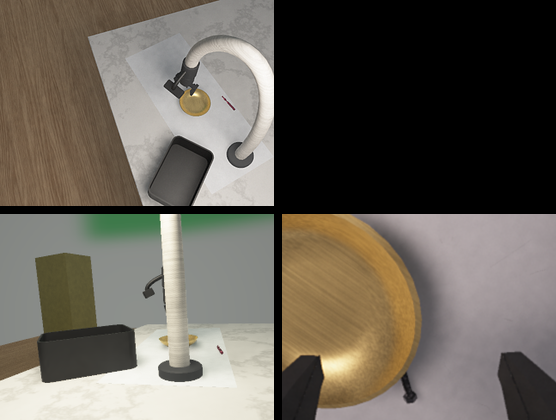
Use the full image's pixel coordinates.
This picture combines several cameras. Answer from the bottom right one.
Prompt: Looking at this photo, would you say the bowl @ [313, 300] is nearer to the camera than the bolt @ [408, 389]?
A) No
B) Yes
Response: B

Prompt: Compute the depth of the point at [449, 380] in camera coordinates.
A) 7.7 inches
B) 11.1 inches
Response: A

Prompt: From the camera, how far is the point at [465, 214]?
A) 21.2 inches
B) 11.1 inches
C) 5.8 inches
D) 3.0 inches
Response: C

